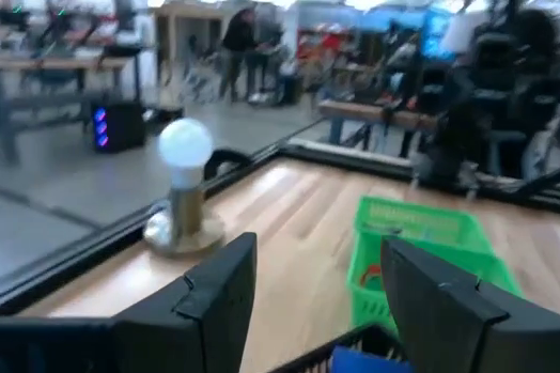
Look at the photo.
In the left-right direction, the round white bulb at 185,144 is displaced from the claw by 0.126m left.
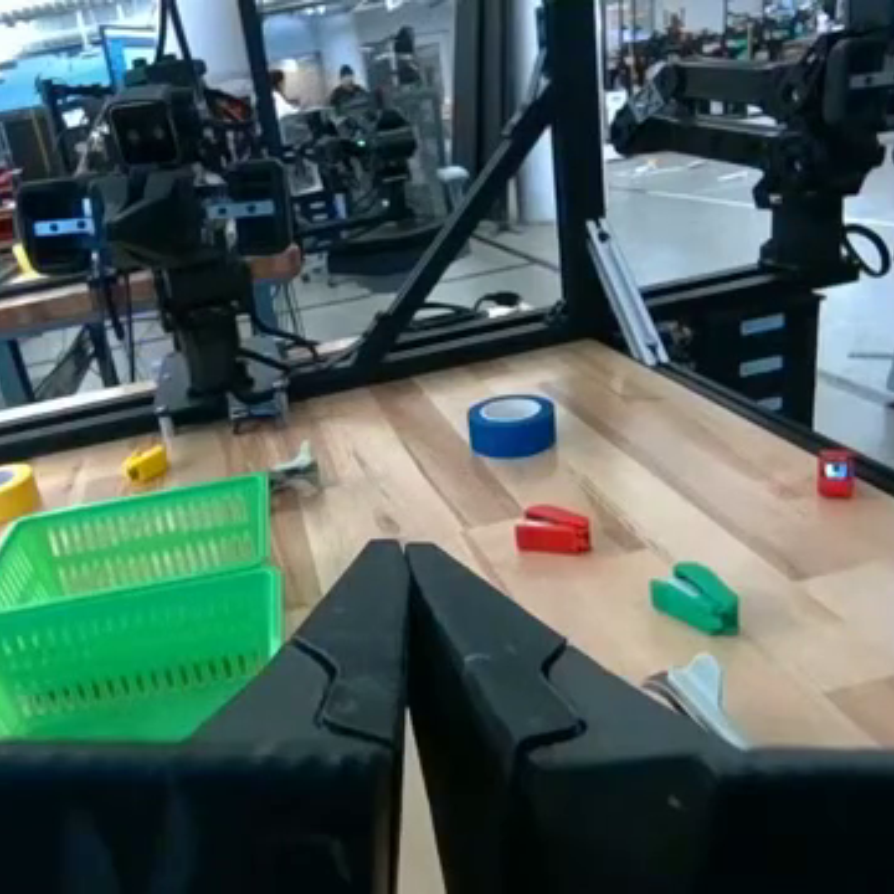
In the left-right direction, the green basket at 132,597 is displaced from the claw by 0.107m left.
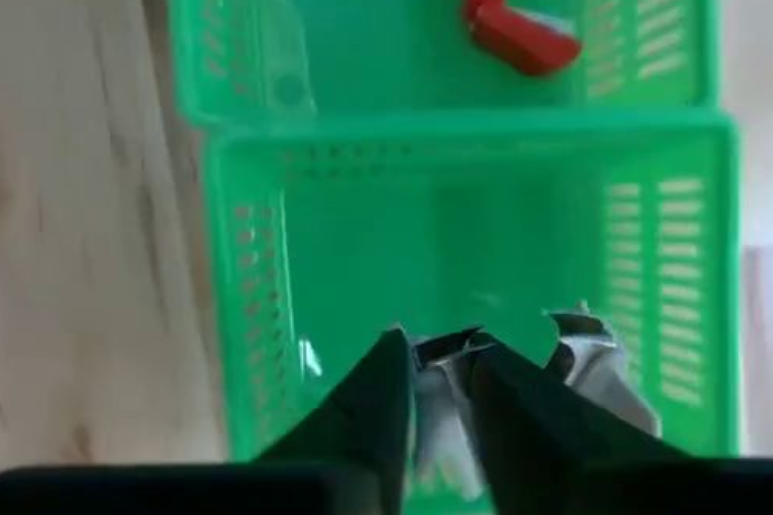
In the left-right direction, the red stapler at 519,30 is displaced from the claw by 0.032m right.
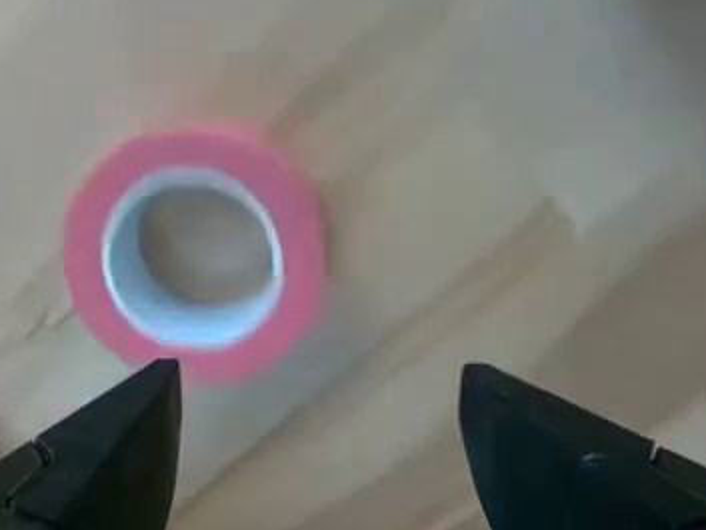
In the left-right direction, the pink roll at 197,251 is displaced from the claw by 0.028m left.
